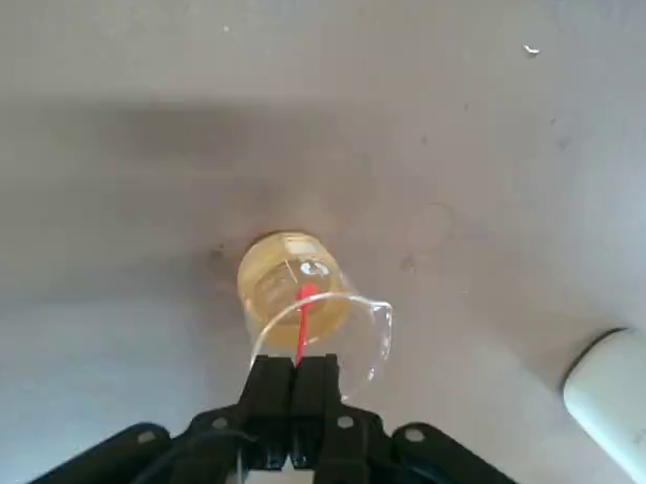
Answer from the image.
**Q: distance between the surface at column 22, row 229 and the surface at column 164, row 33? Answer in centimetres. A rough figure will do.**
roughly 14 centimetres

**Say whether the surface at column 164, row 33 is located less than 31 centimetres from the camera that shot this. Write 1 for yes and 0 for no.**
1

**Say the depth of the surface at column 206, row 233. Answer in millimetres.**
Maybe 270 millimetres.

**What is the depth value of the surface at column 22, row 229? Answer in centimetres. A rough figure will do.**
It's 24 centimetres away.

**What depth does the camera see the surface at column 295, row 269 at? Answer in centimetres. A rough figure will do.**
It's 23 centimetres away.

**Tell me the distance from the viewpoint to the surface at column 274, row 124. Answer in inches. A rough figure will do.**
It's about 10 inches away.

